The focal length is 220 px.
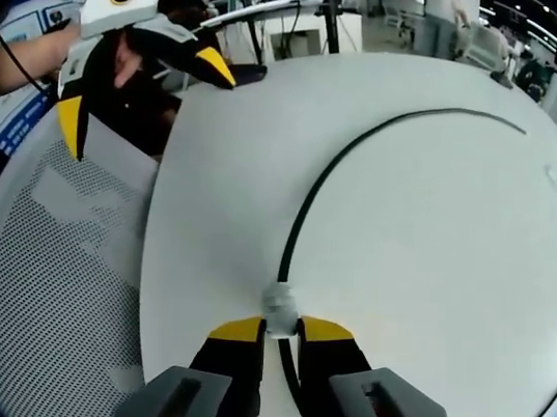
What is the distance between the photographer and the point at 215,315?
132 mm

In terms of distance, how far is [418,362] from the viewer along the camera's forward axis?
0.090 metres

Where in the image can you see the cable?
[323, 176]

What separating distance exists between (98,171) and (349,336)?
267mm

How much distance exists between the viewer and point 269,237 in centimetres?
16.2

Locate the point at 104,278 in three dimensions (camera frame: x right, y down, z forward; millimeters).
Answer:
(-166, 66, 153)

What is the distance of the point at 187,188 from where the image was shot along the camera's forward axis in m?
0.209

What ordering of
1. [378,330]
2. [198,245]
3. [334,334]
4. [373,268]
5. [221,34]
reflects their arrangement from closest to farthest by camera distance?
[334,334] → [378,330] → [373,268] → [198,245] → [221,34]

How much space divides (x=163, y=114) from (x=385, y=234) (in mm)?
757

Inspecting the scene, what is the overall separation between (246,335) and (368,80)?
1.264 ft

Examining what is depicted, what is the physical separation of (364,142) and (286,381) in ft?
0.714

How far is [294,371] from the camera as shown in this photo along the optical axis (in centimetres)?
10.0

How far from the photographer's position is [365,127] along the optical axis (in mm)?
223

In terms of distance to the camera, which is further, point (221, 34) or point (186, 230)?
point (221, 34)

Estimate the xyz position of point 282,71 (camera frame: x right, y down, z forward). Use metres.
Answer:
(0.009, -0.265, 0.364)

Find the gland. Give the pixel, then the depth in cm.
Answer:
(281, 310), 10.5 cm

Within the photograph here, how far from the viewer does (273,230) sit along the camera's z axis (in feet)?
0.540

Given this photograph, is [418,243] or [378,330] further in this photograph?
[418,243]

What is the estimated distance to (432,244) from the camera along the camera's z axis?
135mm
